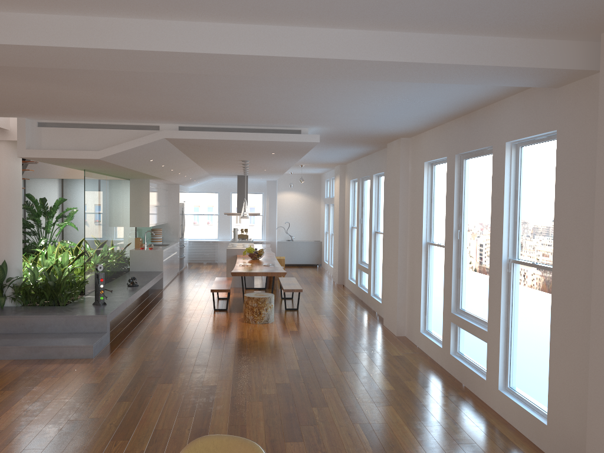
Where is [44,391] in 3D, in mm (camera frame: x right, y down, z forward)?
(-2399, 1542, 4875)

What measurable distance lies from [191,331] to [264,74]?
4.77 metres

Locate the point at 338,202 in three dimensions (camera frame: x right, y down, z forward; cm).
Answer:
(83, -56, 1192)

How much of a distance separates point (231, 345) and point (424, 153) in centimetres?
340

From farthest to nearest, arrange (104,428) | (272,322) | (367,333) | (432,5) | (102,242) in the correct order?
(102,242) → (272,322) → (367,333) → (104,428) → (432,5)

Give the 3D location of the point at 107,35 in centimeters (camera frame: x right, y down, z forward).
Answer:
(-108, -106, 291)

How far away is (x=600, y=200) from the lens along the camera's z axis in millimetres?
3047

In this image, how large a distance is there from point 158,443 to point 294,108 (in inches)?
124

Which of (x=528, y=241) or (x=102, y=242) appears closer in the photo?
(x=528, y=241)

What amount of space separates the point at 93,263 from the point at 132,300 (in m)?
0.95

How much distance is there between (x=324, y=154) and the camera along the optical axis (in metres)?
9.54

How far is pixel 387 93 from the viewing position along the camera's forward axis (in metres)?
4.32

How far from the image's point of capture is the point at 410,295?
6963mm

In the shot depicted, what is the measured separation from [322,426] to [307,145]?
3.51 m

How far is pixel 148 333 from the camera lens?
23.4ft

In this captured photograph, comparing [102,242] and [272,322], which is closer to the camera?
[272,322]

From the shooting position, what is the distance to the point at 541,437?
386 centimetres

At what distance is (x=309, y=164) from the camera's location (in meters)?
11.9

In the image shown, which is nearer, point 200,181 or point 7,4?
point 7,4

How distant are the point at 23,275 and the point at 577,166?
710 cm

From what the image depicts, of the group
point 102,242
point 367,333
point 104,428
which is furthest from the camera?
point 102,242

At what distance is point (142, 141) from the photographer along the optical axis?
5993mm

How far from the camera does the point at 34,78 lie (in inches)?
156
